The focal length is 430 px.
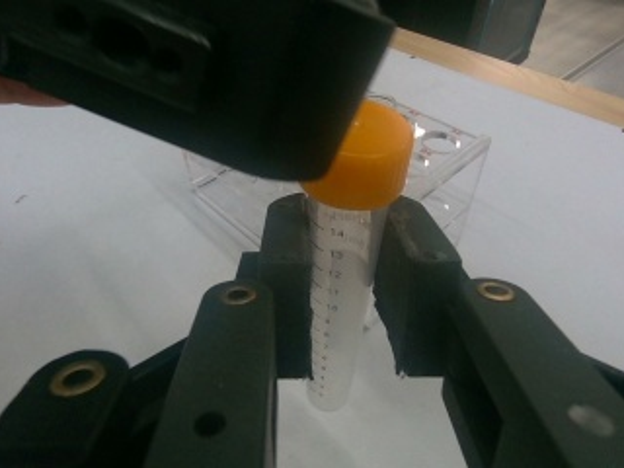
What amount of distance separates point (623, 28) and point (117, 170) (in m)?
2.970

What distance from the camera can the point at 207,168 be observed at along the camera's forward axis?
272 millimetres

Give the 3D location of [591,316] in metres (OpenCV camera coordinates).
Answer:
(0.139, 0.041, 0.210)

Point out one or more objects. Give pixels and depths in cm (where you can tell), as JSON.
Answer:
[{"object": "clear plastic well rack", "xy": [468, 155]}, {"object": "orange cap", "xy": [365, 155], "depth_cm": 6.1}]

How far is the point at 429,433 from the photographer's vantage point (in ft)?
0.563

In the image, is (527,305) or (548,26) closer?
(527,305)

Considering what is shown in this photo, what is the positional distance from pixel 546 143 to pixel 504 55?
1.620 metres

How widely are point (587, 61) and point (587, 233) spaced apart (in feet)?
7.518

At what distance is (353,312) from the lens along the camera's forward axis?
9.5 cm

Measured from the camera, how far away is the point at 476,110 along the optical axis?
353mm

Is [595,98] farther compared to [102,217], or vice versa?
[595,98]

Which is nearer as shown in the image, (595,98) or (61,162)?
(61,162)

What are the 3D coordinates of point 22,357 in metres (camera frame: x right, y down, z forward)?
(-0.135, 0.058, 0.196)

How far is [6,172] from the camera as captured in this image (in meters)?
0.297

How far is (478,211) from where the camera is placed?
26.5 cm

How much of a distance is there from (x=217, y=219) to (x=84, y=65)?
217mm

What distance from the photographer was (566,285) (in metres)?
0.224

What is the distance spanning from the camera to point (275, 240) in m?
0.082
